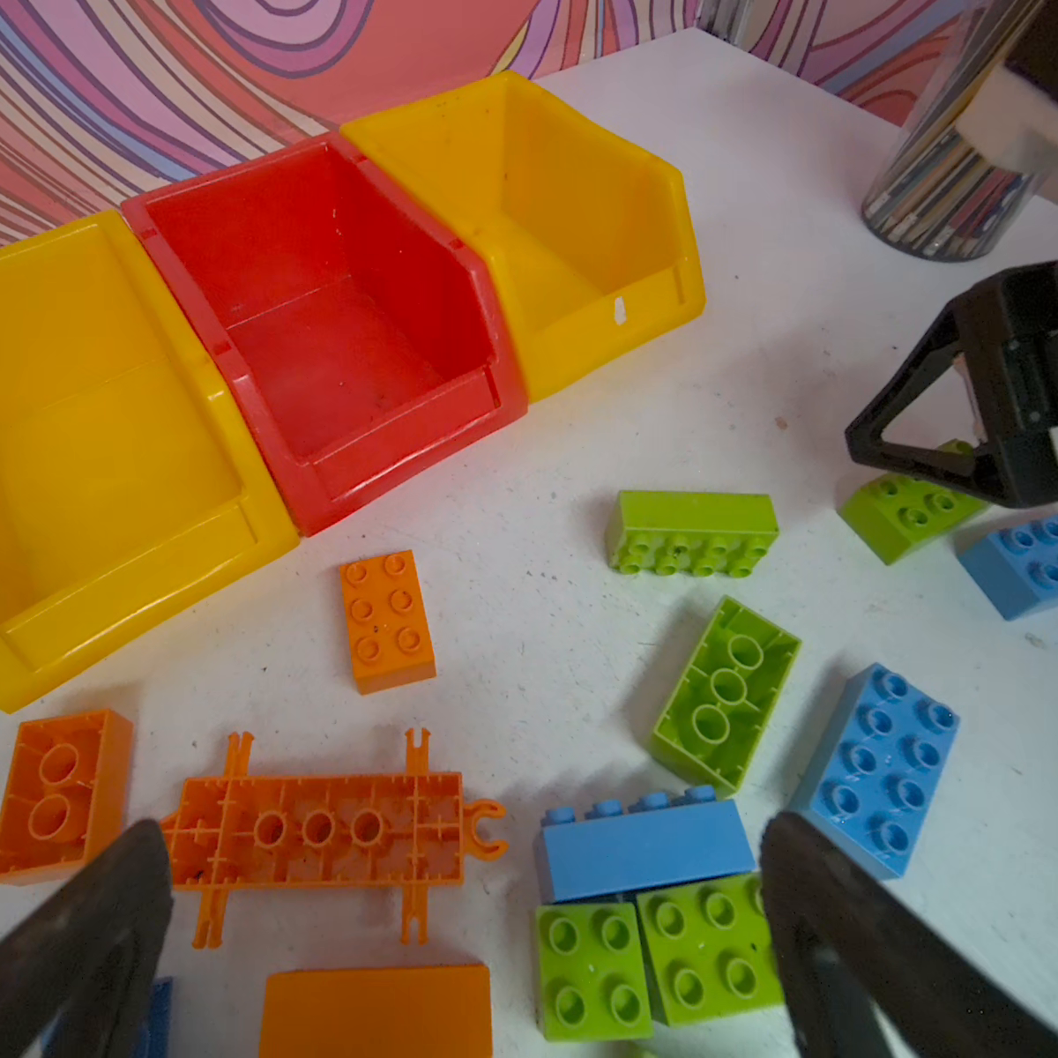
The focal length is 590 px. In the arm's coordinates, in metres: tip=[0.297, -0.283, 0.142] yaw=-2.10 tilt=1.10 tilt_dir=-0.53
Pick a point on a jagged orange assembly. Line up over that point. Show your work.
Jagged orange assembly: pixel (317, 830)
Spot straight below the gripper: (449, 928)
Offset right in the image ≈ -0.045 m
Offset up in the image ≈ 0.025 m
Image right, in the arm's axes = (cos(yaw), sin(yaw)) = (cos(-2.10), sin(-2.10)) = (-0.505, -0.863)
Image up, in the arm's axes = (-sin(yaw), cos(yaw)) = (0.863, -0.505)
Move = offset right × image right + offset up × image up = -0.045 × (-0.505, -0.863) + 0.025 × (0.863, -0.505) = (0.044, 0.026) m
Goal = tip + move = (0.297, -0.283) + (0.044, 0.026) = (0.341, -0.257) m
Length of the move = √(0.044² + 0.026²) = 0.051 m
Already lined up (within 0.02 m)? 0.051 ≥ 0.02, so no
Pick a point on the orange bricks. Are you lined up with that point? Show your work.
Orange bricks: pixel (388, 620)
Spot straight below the gripper: (449, 928)
Offset right in the image ≈ -0.025 m
Offset up in the image ≈ 0.096 m
Image right, in the arm's axes = (cos(yaw), sin(yaw)) = (cos(-2.10), sin(-2.10)) = (-0.505, -0.863)
Image up, in the arm's axes = (-sin(yaw), cos(yaw)) = (0.863, -0.505)
Move = offset right × image right + offset up × image up = -0.025 × (-0.505, -0.863) + 0.096 × (0.863, -0.505) = (0.095, -0.027) m
Goal = tip + move = (0.297, -0.283) + (0.095, -0.027) = (0.392, -0.310) m
Length of the move = √(0.095² + (-0.027)²) = 0.099 m
Lined up (within 0.02 m)? 0.099 ≥ 0.02, so no
